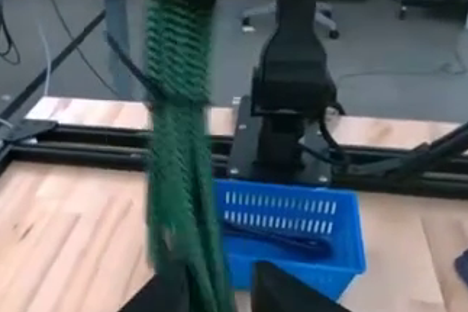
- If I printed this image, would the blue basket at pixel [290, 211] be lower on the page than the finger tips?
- no
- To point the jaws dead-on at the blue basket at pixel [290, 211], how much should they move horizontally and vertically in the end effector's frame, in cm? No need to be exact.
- right by 11 centimeters, down by 12 centimeters
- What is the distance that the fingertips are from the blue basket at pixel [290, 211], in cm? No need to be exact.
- around 41 centimeters
